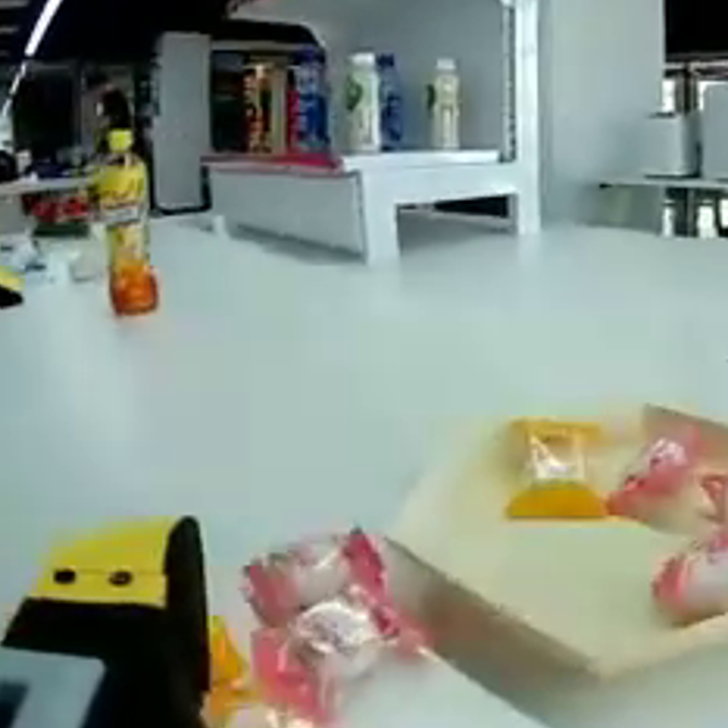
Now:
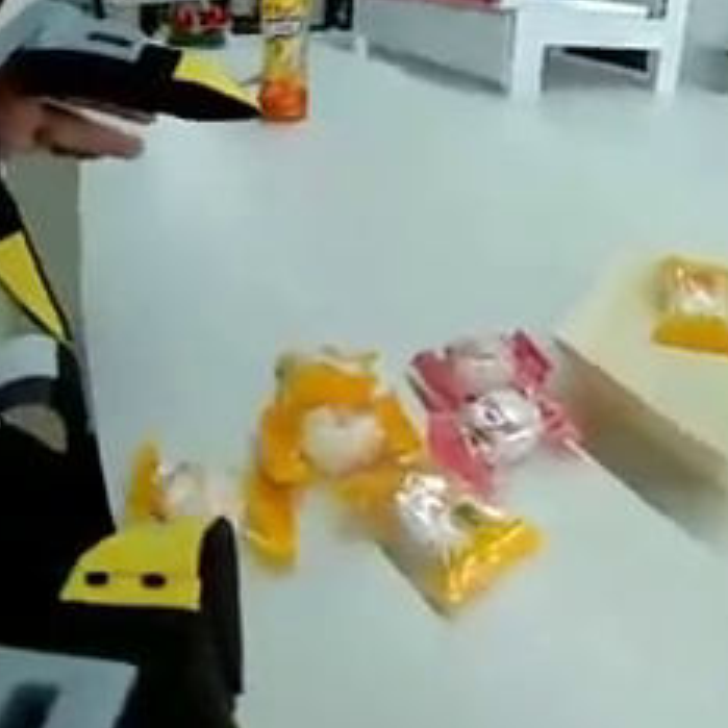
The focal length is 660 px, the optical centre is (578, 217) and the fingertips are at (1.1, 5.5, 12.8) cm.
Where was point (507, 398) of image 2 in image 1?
[337, 608]
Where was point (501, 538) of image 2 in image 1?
out of view
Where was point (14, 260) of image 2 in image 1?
out of view
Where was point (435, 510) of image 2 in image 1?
out of view
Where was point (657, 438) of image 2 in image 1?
[515, 635]
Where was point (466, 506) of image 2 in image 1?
out of view
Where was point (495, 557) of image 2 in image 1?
out of view
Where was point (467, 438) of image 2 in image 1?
[298, 656]
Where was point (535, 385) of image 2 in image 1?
[373, 589]
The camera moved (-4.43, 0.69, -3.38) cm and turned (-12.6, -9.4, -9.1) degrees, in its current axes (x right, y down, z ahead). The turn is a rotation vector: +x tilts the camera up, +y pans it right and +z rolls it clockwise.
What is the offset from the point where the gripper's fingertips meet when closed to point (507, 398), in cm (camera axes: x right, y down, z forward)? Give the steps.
Match in image 1: (337, 608)
Lens distortion: too large to triangulate
Estimated depth ~ 28.4 cm
Right of the camera ~ -3.1 cm
Down from the camera ~ 8.0 cm
Offset = (right, down, depth) - fingertips = (-3.1, 8.0, 28.4) - (1.1, 5.5, 12.8) = (-4.2, 2.5, 15.6) cm
If I closed now, would that point be between the fingertips? no
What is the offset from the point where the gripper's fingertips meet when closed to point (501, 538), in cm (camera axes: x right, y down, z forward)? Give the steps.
Match in image 1: out of view, so can't triangulate
Estimated depth ~ 21.9 cm
Right of the camera ~ -2.8 cm
Down from the camera ~ 11.7 cm
Offset = (right, down, depth) - fingertips = (-2.8, 11.7, 21.9) - (1.1, 5.5, 12.8) = (-3.9, 6.2, 9.1) cm
If I closed now, would that point be between the fingertips? no
